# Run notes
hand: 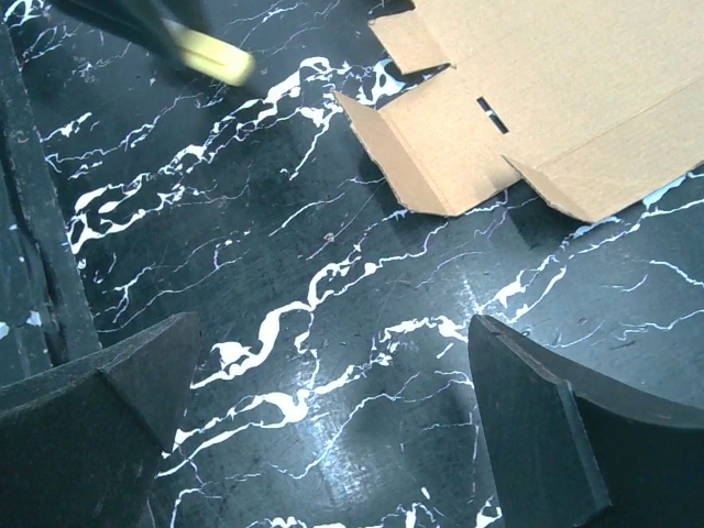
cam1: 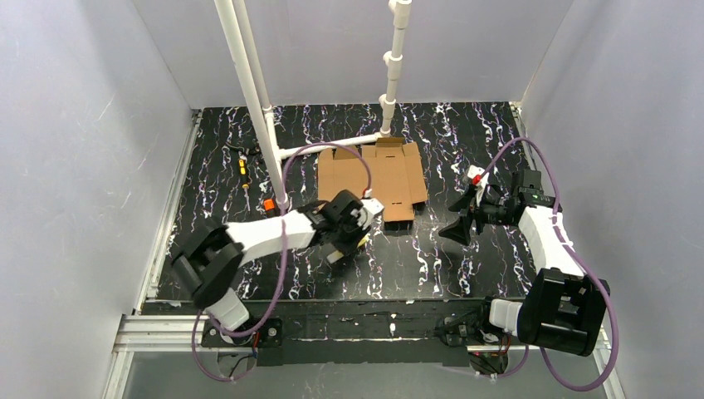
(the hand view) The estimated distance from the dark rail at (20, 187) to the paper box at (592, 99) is 39.9 centimeters.
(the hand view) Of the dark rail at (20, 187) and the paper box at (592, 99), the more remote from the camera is the dark rail.
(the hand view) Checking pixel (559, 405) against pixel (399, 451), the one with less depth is pixel (559, 405).
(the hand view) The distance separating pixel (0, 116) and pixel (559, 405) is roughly 45.3 centimeters.
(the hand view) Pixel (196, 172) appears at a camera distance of 32.3 centimeters.
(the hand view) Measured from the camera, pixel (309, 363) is 27.4 centimeters away.
